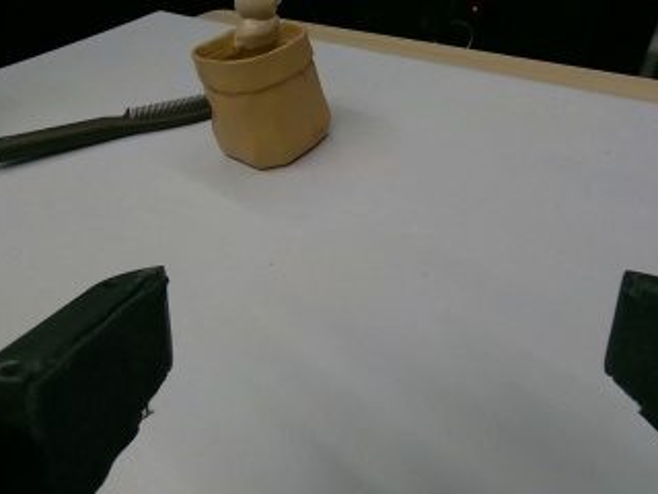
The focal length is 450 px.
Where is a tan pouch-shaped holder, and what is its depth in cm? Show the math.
Location: (262, 89)
Opposite edges: (252, 55), (284, 163)
Size in pixels = sqrt((284 - 252)^2 + (163 - 55)^2) = 113 px
Physical size: about 7.4 cm
Depth = focal length * physical size / size in pixels = 450 * 7.4 / 113 = 29.5 cm
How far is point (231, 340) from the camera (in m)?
0.211
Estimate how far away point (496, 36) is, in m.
1.701
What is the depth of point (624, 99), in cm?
33.8
